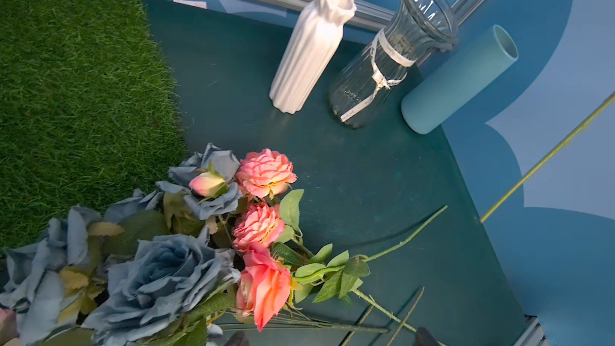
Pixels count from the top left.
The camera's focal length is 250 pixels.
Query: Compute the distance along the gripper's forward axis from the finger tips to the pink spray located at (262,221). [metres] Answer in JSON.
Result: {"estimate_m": 0.166}
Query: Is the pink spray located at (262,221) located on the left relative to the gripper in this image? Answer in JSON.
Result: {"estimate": true}
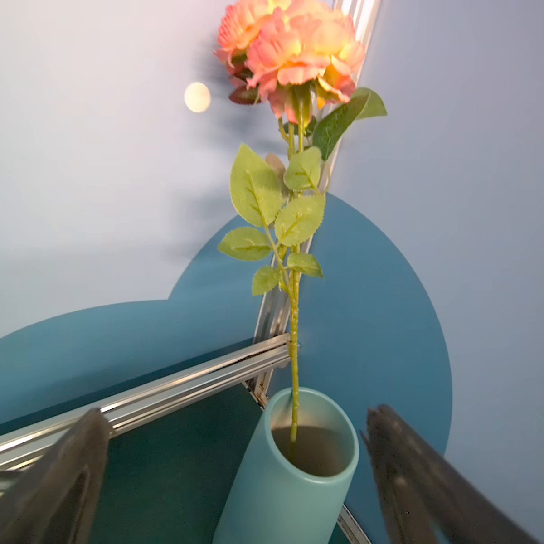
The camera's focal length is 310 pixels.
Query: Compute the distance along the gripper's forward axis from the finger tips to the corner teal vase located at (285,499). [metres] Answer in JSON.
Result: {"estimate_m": 0.058}
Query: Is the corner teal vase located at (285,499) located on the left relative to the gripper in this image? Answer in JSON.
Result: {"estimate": false}
